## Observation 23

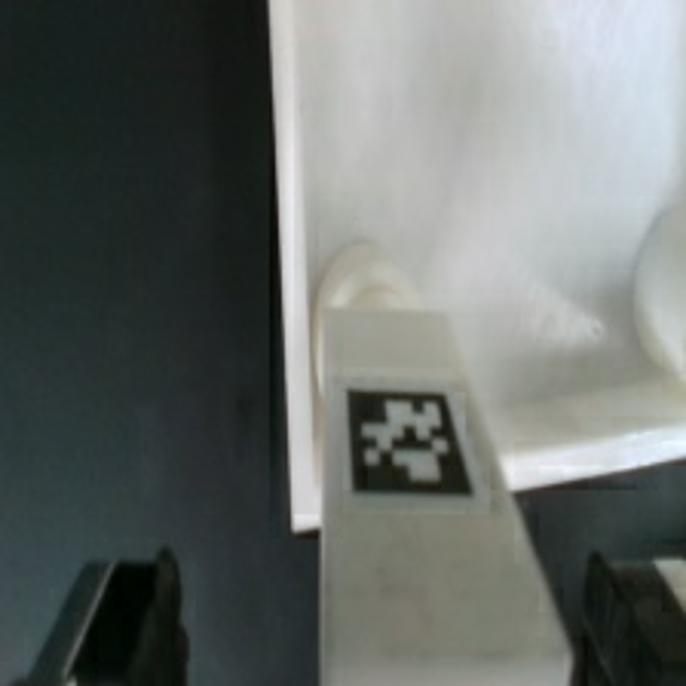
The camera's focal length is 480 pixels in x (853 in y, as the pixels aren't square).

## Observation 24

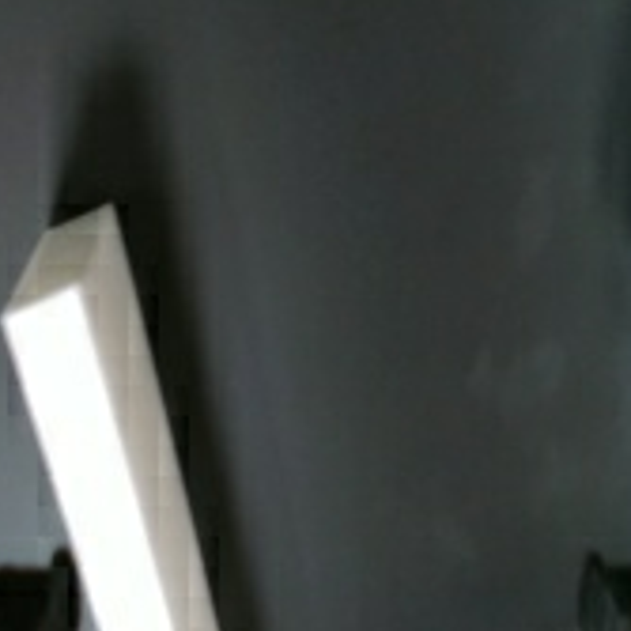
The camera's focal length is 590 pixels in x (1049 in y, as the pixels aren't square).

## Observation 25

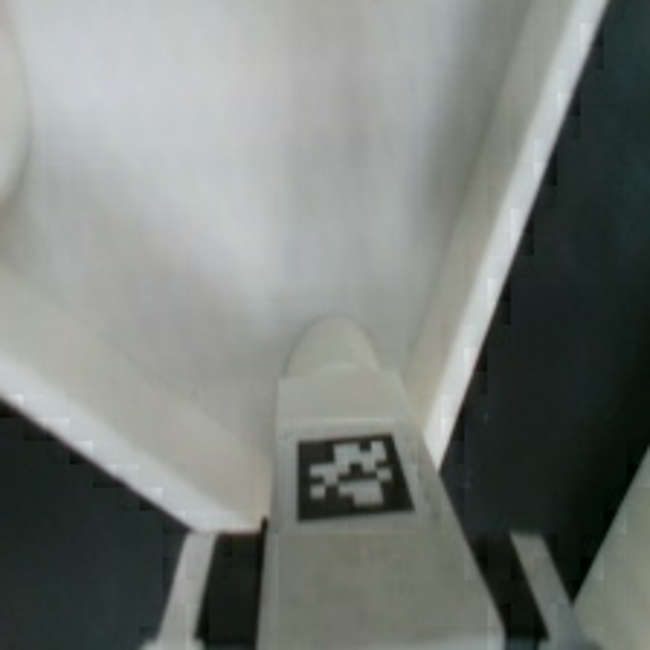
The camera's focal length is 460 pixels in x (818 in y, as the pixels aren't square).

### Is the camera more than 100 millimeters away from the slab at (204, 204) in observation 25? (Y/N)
Y

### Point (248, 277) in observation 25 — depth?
141 millimeters.

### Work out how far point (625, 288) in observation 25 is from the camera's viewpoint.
I'd say 153 millimeters.

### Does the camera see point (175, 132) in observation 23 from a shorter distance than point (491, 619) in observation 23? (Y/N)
N

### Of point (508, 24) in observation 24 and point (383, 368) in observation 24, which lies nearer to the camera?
Point (508, 24) in observation 24 is nearer the lens.

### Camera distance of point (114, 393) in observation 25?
Maybe 127 millimeters.

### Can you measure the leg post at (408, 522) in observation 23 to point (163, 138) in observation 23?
Looks like 110 millimeters.

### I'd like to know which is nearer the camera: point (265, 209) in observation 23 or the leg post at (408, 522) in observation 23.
Going with the leg post at (408, 522) in observation 23.

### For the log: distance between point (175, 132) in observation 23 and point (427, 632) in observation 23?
Looks like 119 millimeters.

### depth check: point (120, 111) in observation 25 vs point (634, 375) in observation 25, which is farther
That would be point (634, 375) in observation 25.

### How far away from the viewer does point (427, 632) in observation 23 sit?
It's roughly 61 millimeters from the lens.

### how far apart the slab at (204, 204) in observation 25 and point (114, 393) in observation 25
Roughly 39 millimeters in a straight line.

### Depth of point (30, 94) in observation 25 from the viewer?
I'd estimate 128 millimeters.

